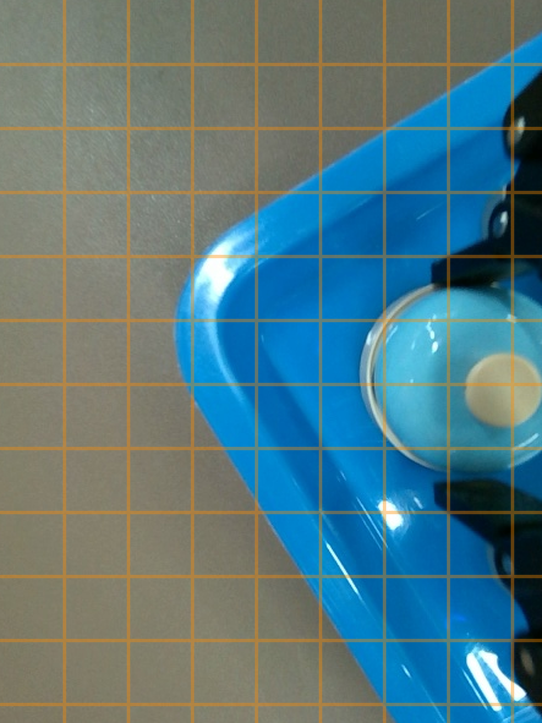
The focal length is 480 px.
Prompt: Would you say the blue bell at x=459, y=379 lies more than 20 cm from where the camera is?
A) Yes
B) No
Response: B

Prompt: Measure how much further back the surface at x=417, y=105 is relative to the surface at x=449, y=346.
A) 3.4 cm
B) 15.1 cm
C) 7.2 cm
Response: A

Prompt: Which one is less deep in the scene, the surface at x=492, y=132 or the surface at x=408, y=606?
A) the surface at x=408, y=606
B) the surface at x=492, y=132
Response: B

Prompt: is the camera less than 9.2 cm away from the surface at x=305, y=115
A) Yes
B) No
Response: B

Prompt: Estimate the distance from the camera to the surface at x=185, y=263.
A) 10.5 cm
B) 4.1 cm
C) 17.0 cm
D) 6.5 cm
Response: C

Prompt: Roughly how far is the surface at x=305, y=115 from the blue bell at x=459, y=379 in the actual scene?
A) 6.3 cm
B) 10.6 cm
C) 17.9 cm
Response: B

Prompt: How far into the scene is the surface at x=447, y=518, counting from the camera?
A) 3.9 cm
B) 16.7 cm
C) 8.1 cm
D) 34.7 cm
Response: B

